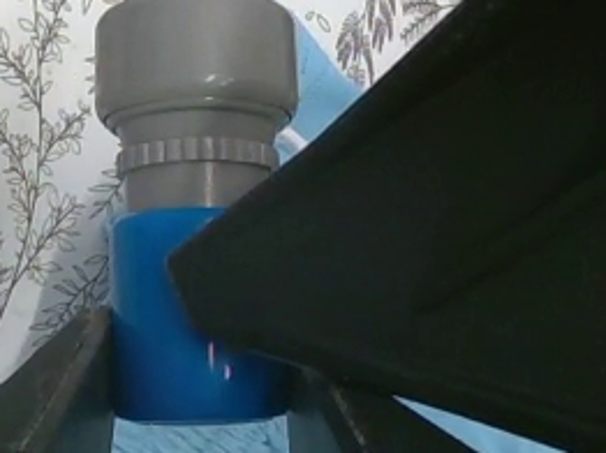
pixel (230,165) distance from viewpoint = 133 mm
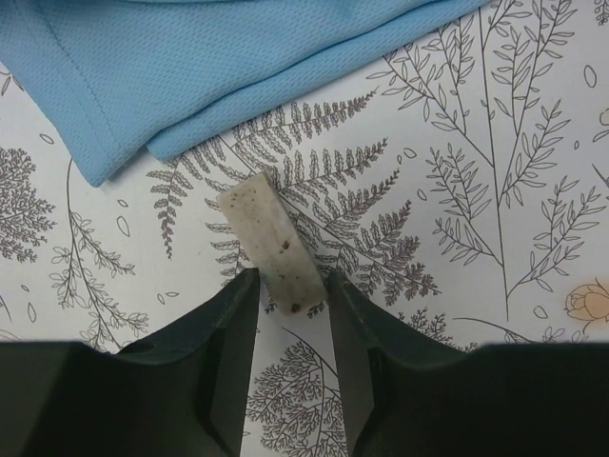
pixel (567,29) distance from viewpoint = 129 mm
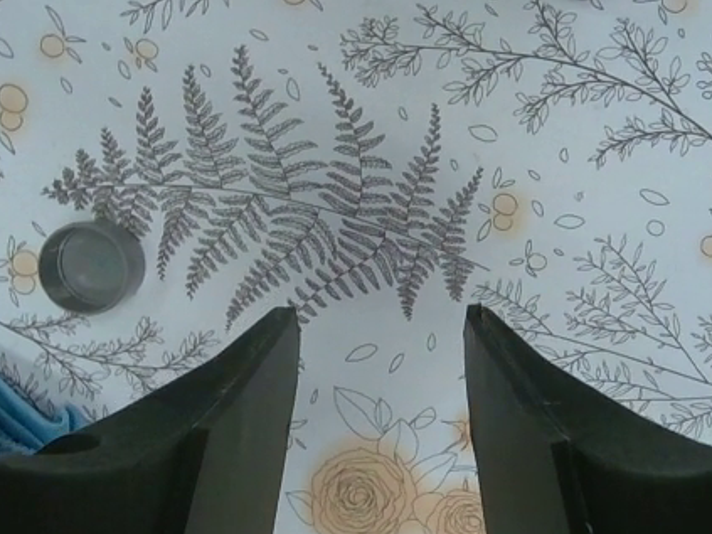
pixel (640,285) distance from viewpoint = 240 mm
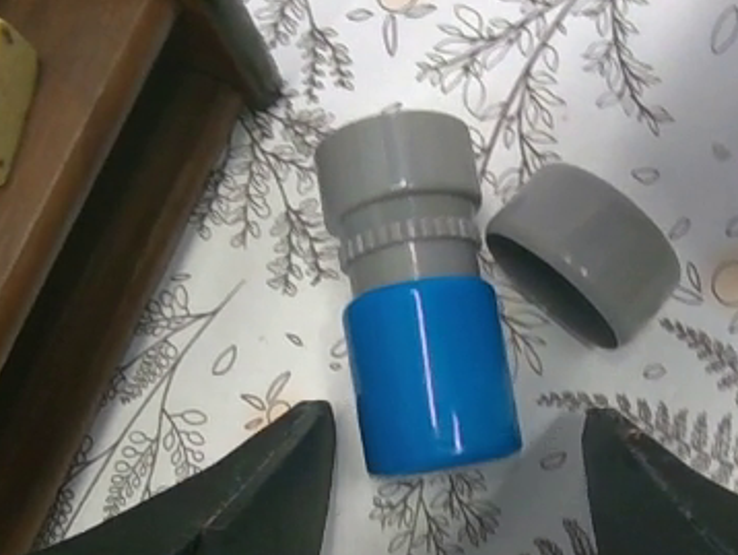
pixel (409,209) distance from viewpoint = 137 mm
